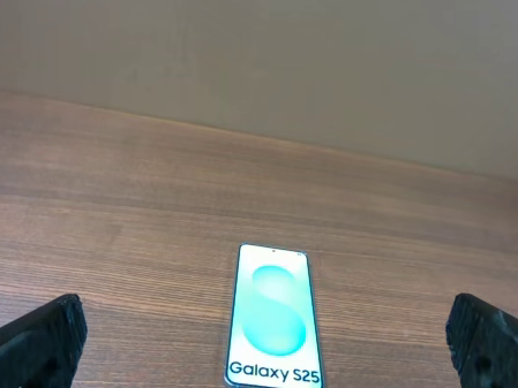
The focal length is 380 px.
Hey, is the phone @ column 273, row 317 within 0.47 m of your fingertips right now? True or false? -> True.
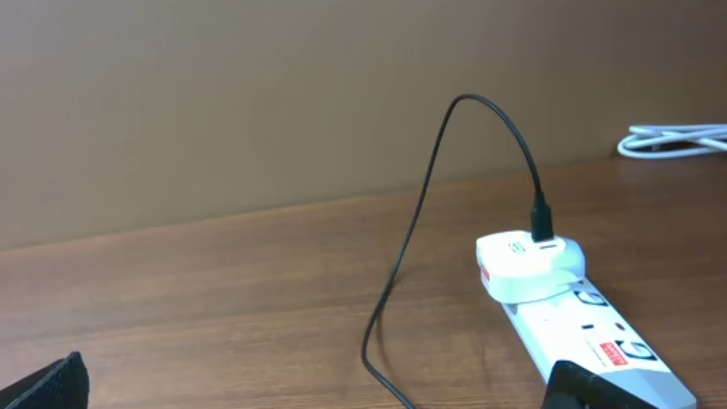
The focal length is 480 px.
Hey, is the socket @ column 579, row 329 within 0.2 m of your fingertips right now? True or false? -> False.
